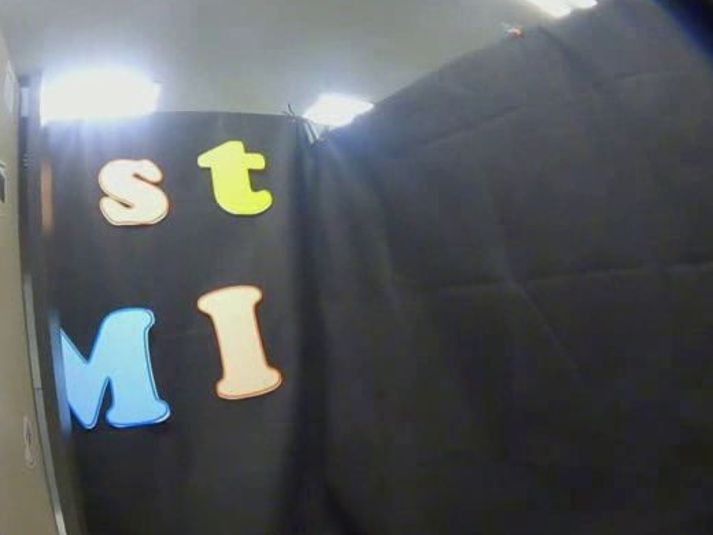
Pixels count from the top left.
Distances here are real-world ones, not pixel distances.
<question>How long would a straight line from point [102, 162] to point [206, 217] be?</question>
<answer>11.6 inches</answer>
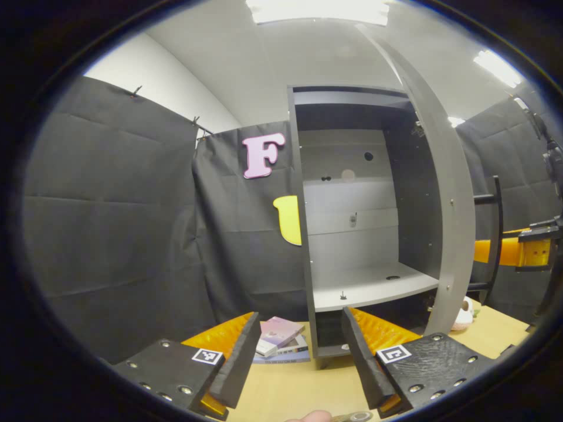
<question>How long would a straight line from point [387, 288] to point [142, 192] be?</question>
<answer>43.7 inches</answer>
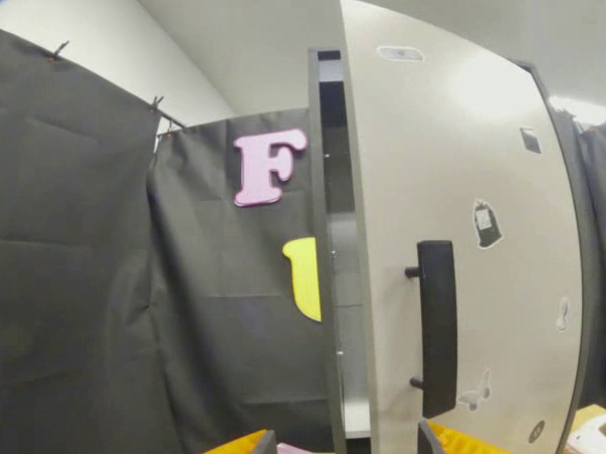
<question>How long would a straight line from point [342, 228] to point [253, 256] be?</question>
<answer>18.3 inches</answer>
